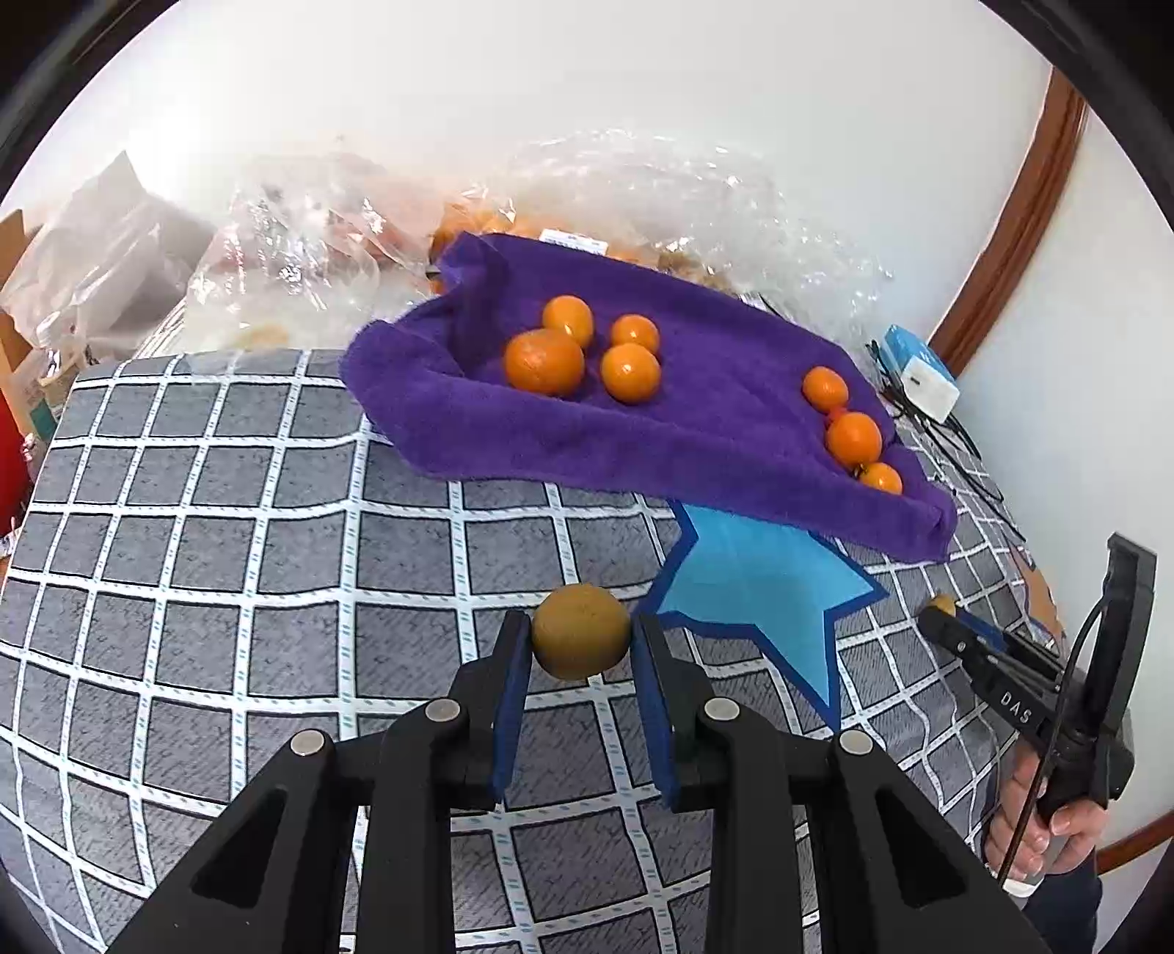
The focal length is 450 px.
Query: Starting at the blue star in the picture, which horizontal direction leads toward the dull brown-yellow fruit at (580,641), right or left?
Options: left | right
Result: left
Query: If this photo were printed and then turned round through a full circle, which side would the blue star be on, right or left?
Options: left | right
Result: right
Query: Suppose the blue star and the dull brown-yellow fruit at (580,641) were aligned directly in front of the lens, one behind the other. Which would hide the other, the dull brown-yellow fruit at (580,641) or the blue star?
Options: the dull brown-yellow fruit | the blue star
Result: the dull brown-yellow fruit
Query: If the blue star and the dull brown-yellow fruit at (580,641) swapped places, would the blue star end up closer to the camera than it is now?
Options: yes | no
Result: yes
